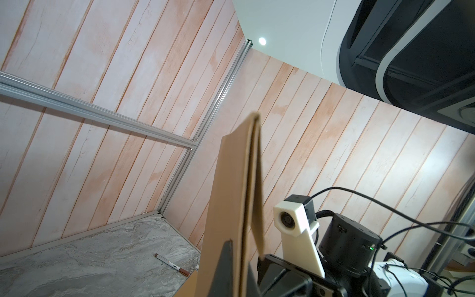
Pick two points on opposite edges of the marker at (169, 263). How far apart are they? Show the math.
Real size ~ 14.1 cm
Opposite edges: (154, 255), (189, 275)
Apparent size = sqrt((189 - 154)**2 + (275 - 255)**2) = 40 px
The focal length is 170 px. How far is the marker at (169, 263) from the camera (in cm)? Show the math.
Distance from the camera = focal length * real size / apparent size = 170 * 14.1 / 40 = 59.9 cm
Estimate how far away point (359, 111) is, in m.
0.71
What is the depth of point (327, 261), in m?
0.24
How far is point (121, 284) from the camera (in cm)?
45.8
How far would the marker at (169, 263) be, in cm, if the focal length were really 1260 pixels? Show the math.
Distance from the camera = focal length * real size / apparent size = 1260 * 14.1 / 40 = 444.1 cm
